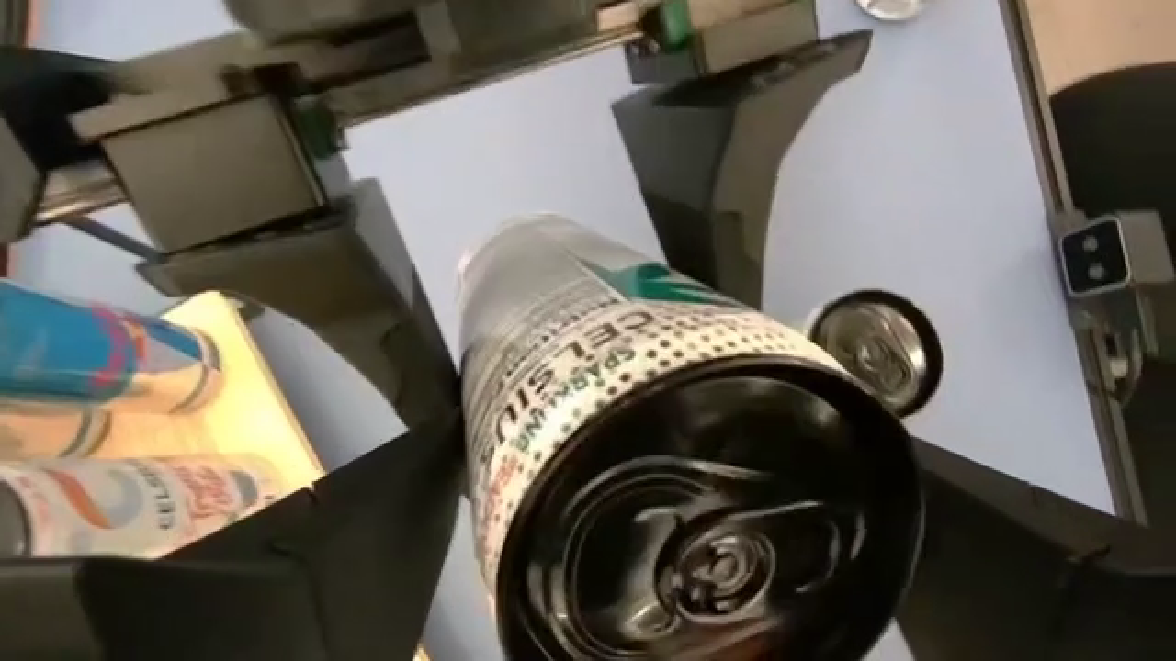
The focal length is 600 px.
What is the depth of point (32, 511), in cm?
19.2
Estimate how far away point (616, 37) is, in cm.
11.8
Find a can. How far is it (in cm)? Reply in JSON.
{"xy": [100, 357], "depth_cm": 25.6}
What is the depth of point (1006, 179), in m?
0.429
